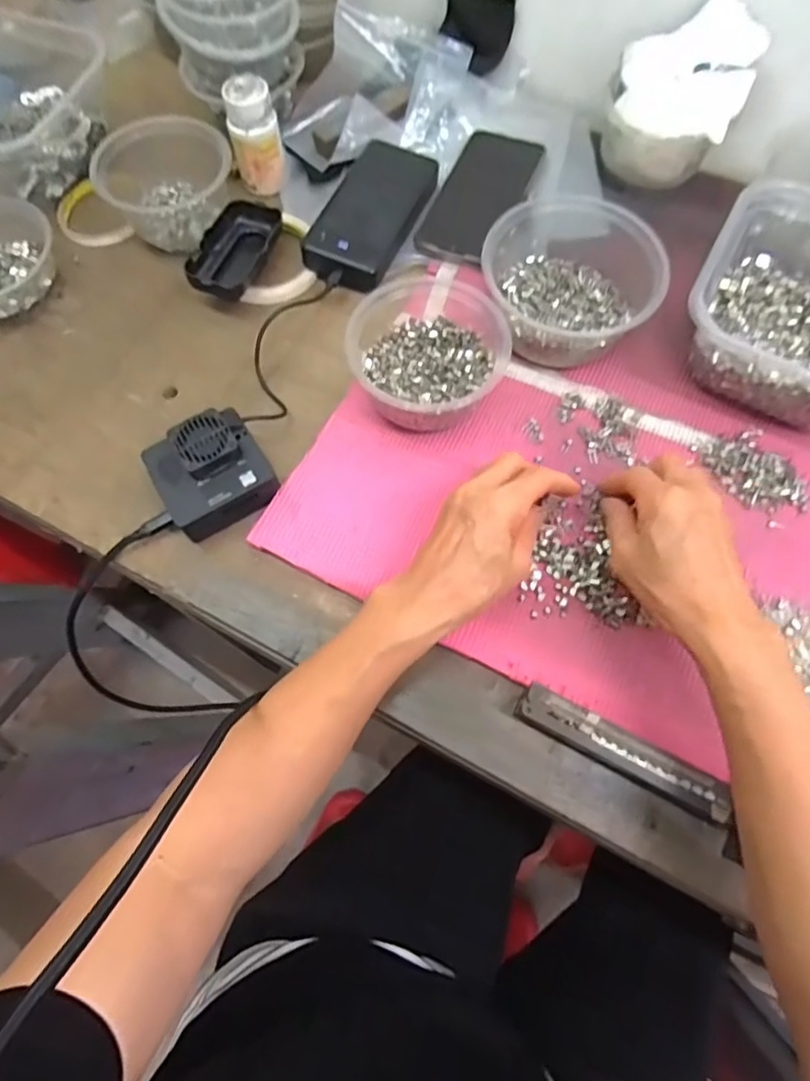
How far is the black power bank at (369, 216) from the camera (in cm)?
51.6
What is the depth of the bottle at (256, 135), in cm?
51.9
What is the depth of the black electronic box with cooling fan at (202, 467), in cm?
41.9
